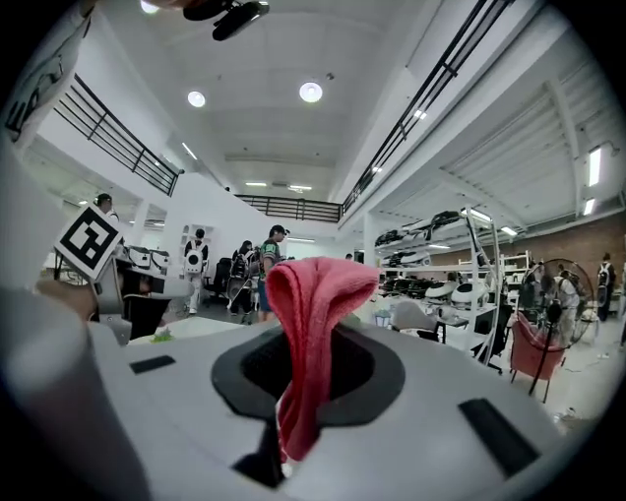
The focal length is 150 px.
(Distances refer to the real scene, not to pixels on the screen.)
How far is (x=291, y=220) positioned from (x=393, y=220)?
3.380m

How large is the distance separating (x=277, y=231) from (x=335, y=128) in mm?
4513

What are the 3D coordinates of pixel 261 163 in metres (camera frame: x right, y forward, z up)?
(-2.427, 6.097, 4.038)

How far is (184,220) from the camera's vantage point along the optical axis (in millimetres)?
3152

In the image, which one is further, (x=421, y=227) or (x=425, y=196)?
(x=425, y=196)

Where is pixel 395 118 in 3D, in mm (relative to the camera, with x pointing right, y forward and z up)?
(2089, 2659, 3313)

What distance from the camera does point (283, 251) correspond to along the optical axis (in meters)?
3.814

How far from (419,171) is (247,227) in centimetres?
368.4

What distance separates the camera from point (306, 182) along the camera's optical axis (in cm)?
744.1

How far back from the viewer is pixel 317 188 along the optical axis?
25.720 feet

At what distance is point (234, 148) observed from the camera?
5050 millimetres

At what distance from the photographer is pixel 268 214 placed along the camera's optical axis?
5337mm

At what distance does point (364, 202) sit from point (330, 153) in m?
3.588

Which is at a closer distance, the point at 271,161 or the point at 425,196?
the point at 425,196

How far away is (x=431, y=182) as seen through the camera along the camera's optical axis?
6.694 feet

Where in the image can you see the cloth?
(309, 333)

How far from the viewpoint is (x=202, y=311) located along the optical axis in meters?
2.413

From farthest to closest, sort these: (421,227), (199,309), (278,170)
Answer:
(278,170), (199,309), (421,227)
